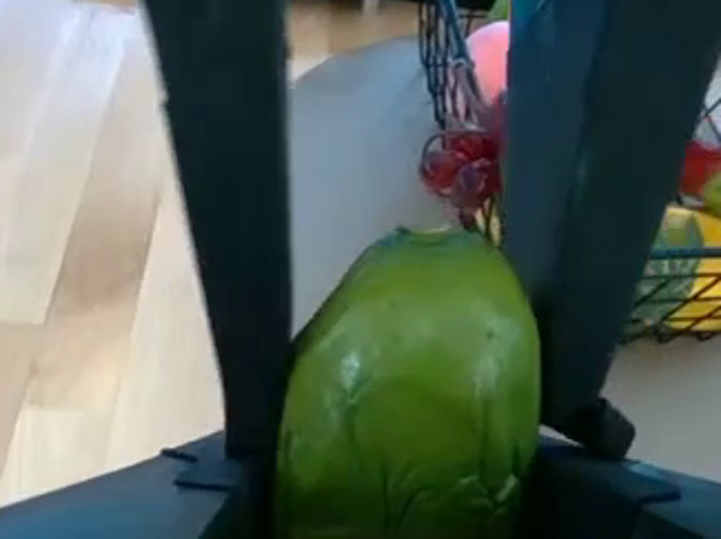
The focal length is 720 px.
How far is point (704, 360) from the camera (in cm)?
42.9
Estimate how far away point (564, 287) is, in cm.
8.3
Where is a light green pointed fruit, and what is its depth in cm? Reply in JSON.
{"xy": [409, 438], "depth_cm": 8.0}
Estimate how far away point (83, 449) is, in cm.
36.7
